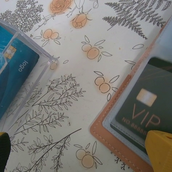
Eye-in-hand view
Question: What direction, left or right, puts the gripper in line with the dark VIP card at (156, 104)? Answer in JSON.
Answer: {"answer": "right"}

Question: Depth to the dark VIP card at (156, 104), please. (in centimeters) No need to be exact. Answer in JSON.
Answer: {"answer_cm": 10}

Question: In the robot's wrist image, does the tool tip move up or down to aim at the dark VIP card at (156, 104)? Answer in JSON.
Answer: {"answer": "up"}

